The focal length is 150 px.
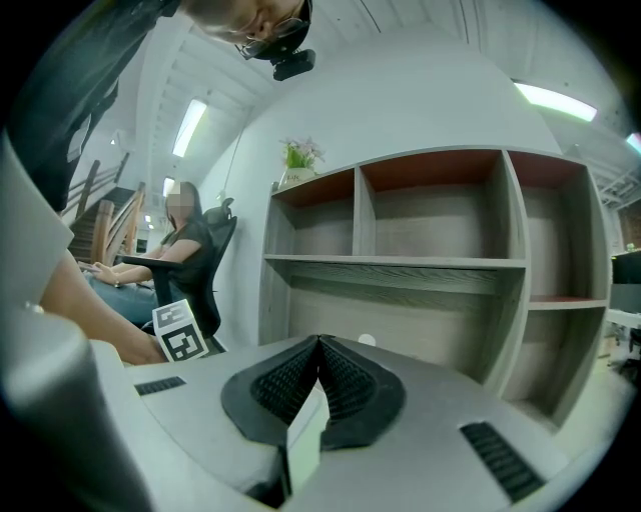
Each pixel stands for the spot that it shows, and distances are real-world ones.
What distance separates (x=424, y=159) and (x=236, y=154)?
1.591m

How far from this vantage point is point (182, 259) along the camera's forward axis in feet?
1.647

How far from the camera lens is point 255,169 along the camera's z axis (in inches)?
33.94

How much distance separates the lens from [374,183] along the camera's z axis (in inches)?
14.14

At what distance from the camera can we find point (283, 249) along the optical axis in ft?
1.735

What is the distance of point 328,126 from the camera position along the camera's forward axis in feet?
1.782

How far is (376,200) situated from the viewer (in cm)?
40.1

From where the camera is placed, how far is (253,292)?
70.9 centimetres

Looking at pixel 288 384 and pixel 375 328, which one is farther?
pixel 375 328

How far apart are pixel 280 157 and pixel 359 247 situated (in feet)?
2.395

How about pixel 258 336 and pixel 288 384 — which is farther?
pixel 258 336

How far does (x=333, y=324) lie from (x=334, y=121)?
81.0 centimetres

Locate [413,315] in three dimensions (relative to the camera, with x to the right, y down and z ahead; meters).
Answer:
(0.223, 0.139, 0.320)

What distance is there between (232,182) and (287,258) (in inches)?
44.61

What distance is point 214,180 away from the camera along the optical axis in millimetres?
1498

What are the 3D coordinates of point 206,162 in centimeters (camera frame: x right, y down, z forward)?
(-207.2, -174.4, 208.4)

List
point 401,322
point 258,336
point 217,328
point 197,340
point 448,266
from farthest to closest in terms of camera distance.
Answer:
point 217,328 > point 258,336 > point 401,322 > point 448,266 > point 197,340

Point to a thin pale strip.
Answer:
(303, 432)
